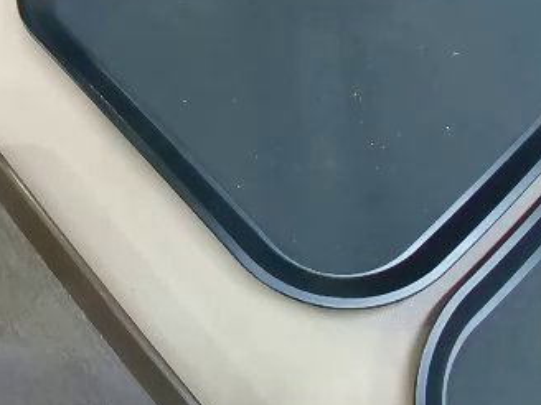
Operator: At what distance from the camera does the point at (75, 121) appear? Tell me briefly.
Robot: From the lens, the point at (75, 121) is about 26.6 cm away.
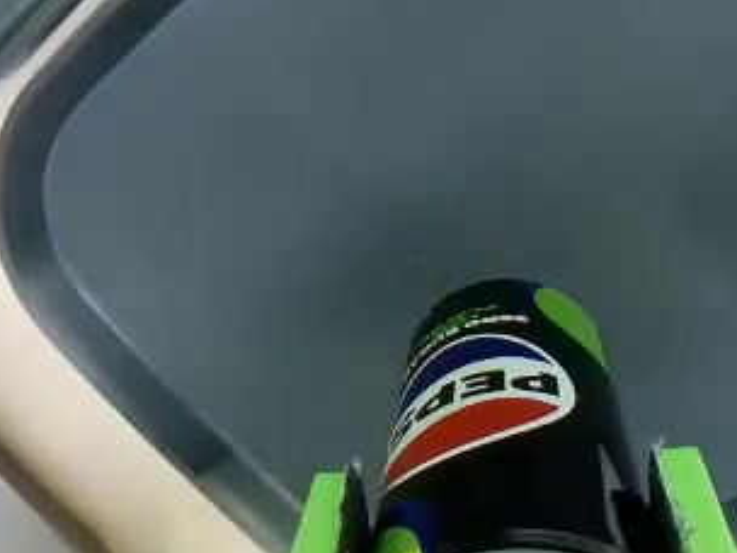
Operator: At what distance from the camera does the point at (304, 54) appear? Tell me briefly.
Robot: From the lens, the point at (304, 54) is about 24.3 cm away.
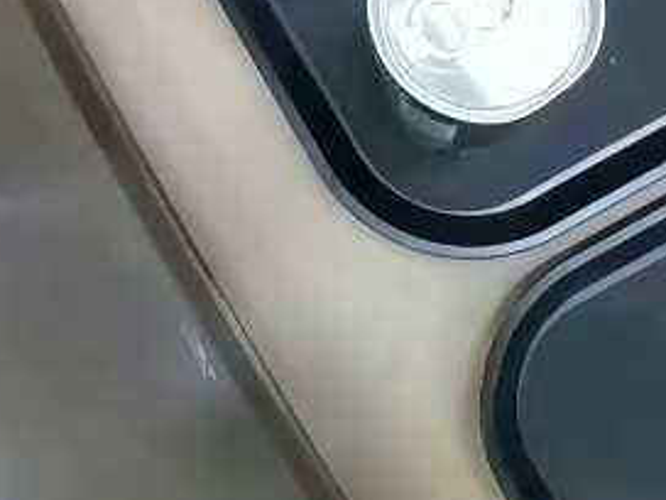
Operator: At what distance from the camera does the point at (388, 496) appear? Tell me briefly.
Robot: From the lens, the point at (388, 496) is about 31.5 cm away.
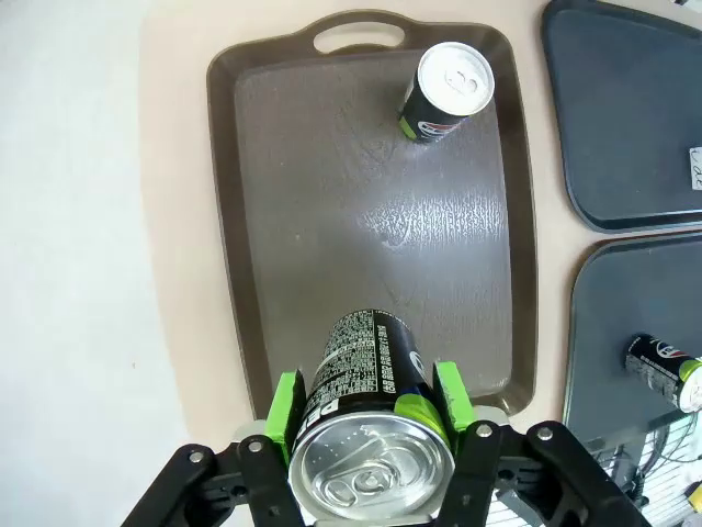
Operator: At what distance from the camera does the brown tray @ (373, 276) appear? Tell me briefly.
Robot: From the lens, the brown tray @ (373, 276) is about 37.5 cm away.
